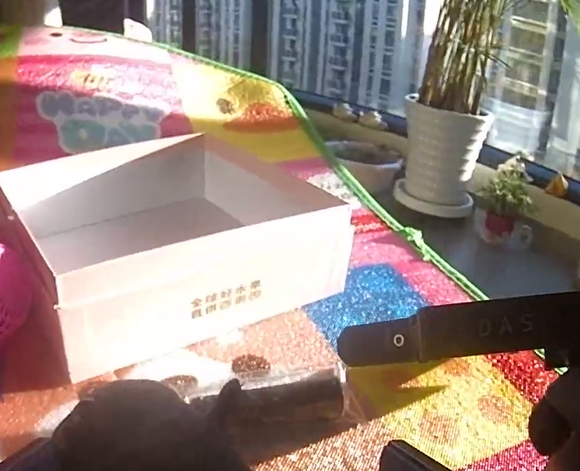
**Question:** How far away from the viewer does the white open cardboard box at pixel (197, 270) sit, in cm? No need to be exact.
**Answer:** 29

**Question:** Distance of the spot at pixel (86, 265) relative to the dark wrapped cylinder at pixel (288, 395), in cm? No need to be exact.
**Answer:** 21

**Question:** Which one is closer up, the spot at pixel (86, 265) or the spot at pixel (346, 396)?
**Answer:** spot at pixel (346, 396)

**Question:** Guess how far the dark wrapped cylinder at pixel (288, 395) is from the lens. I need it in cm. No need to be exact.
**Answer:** 25

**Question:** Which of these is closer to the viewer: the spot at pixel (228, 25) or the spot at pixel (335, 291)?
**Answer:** spot at pixel (335, 291)

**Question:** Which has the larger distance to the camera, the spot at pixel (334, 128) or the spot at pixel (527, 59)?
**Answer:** spot at pixel (334, 128)

